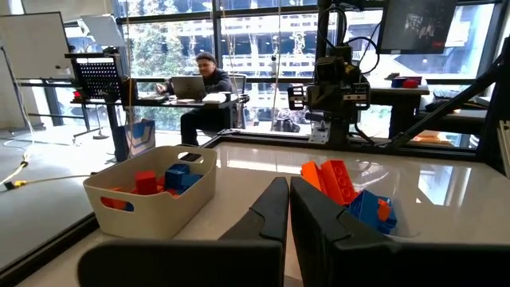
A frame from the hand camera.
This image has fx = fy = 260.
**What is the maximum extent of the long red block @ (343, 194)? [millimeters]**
61

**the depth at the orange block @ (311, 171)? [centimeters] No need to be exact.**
35

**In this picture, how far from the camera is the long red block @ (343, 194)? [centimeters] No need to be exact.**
34

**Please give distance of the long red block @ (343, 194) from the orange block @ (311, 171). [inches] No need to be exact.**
2

